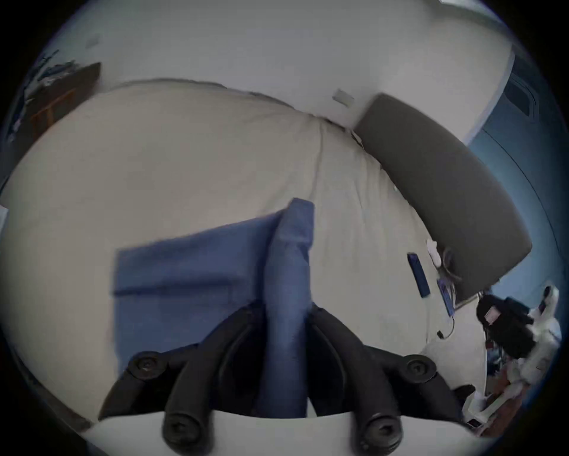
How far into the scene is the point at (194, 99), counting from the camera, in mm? about 516 millimetres
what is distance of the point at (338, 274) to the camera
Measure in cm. about 27.9 centimetres
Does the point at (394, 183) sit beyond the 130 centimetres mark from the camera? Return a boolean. false
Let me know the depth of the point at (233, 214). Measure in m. about 0.261 metres
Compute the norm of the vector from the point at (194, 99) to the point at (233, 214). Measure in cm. about 66.6 centimetres
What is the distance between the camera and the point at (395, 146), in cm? about 87.3 centimetres
